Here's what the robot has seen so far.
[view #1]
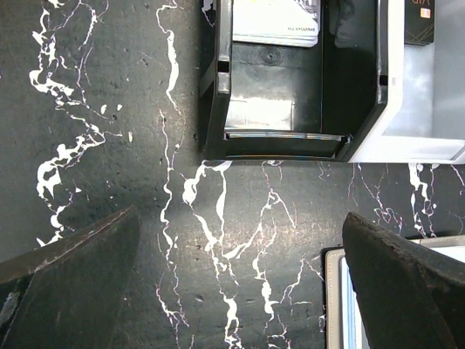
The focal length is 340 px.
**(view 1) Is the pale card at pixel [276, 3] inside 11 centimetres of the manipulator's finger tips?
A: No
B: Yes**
A: No

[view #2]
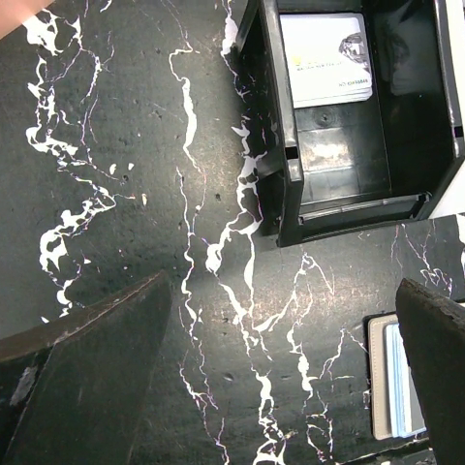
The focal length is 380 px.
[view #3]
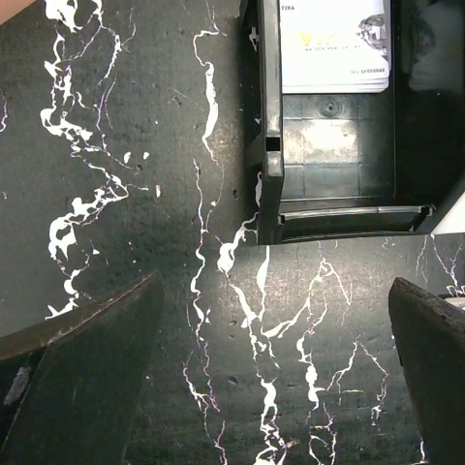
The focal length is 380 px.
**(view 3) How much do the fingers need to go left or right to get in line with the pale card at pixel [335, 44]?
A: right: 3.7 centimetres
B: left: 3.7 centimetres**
A: right: 3.7 centimetres

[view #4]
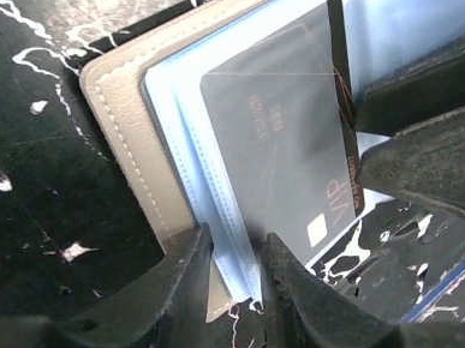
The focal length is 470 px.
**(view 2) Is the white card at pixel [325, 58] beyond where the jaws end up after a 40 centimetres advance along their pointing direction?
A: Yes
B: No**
B: No

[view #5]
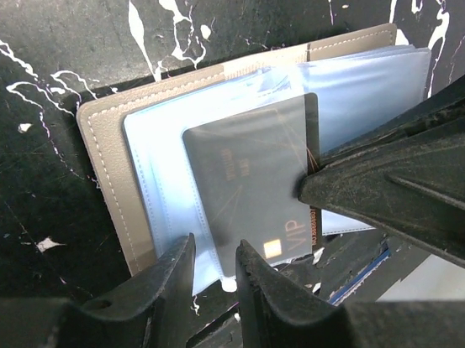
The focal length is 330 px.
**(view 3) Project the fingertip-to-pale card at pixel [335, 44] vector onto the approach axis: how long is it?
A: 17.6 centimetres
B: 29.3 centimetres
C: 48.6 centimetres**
A: 17.6 centimetres

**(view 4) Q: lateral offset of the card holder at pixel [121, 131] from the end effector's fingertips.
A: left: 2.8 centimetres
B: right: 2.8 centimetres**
A: left: 2.8 centimetres

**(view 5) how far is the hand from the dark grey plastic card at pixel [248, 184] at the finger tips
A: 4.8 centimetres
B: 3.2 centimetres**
B: 3.2 centimetres

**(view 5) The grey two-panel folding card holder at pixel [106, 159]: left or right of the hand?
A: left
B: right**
A: left

